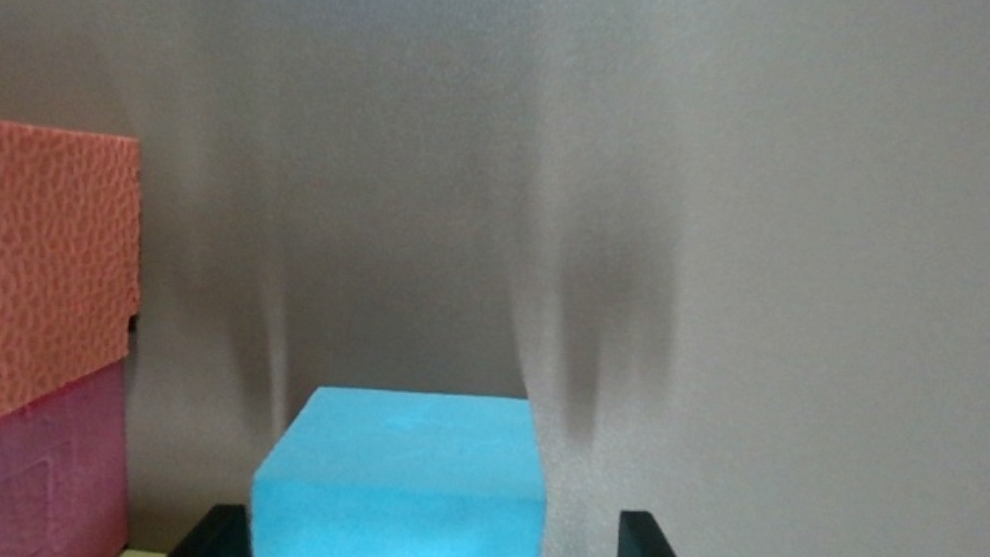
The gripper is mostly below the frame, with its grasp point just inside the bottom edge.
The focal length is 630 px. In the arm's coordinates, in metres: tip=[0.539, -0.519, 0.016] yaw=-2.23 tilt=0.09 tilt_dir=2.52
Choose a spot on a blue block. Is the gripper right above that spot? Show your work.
Blue block: at (399, 533)
Spot straight below the gripper: (434, 543)
Offset right in the picture ≈ -0.004 m
Offset up in the picture ≈ 0.023 m
Picture right, in the arm's axes = (cos(yaw), sin(yaw)) = (cos(-2.23), sin(-2.23)) = (-0.612, -0.790)
Picture up, in the arm's axes = (-sin(yaw), cos(yaw)) = (0.790, -0.612)
Move = offset right × picture right + offset up × picture up = -0.004 × (-0.612, -0.790) + 0.023 × (0.790, -0.612) = (0.021, -0.011) m
Goal = tip + move = (0.539, -0.519) + (0.021, -0.011) = (0.560, -0.530) m
Length of the move = √(0.021² + (-0.011)²) = 0.024 m
Lined up (within 0.02 m)? 0.024 ≥ 0.02, so no
